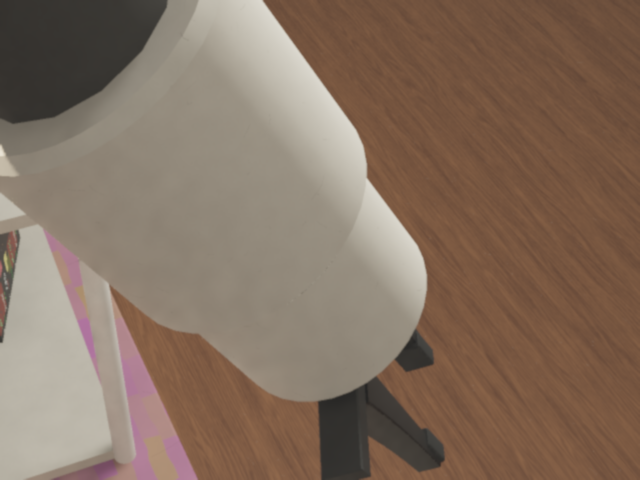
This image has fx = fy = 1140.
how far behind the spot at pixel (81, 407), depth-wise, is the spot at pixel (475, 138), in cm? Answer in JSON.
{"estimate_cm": 175.4}
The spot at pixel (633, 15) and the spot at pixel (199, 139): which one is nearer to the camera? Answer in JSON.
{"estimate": "spot at pixel (199, 139)"}
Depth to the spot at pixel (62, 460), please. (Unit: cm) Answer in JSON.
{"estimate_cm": 82.5}
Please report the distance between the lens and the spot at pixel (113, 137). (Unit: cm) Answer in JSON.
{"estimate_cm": 22.9}
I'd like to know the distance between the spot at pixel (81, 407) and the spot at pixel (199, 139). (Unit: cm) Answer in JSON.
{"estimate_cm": 65.7}
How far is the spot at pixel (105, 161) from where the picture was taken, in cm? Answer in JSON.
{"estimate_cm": 23.2}
